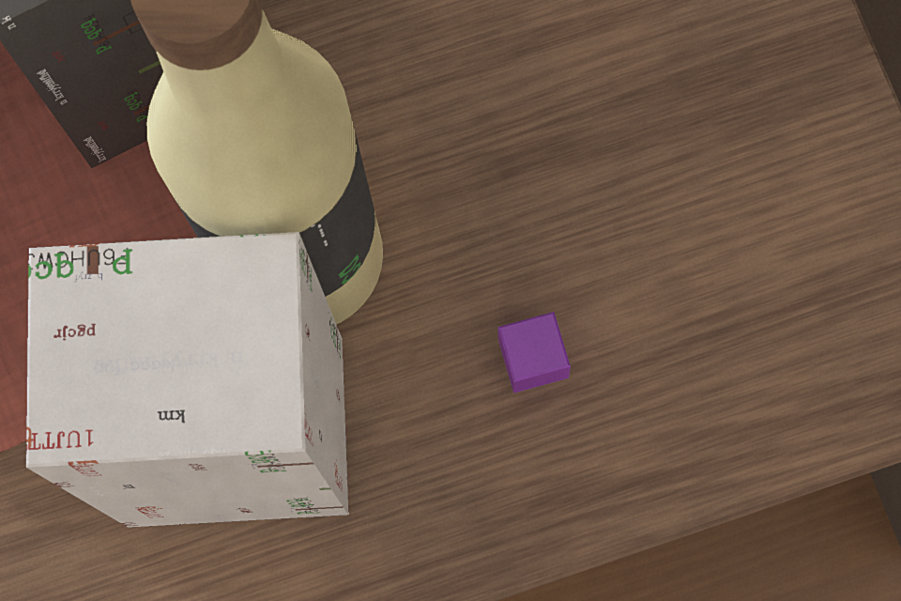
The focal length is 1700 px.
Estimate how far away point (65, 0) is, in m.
0.528
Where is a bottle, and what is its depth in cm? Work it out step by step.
Pixel: (260, 140)
Edge pixels: (164, 179), (354, 132)
Size in the image = √((354 - 164)² + (179 - 132)²) = 196 px
Actual size ≈ 5.7 cm
Distance from the camera = focal length × actual size / size in the image = 1700 × 5.7 / 196 = 49.4 cm
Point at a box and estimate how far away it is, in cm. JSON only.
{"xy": [187, 380], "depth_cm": 48.7}
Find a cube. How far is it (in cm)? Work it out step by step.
Pixel: (533, 352)
Edge pixels: (524, 319), (543, 384)
Size in the image = √((543 - 524)² + (384 - 319)²) = 68 px
Actual size ≈ 2.4 cm
Distance from the camera = focal length × actual size / size in the image = 1700 × 2.4 / 68 = 60.0 cm
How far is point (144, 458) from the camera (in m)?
0.482
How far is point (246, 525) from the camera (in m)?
0.612
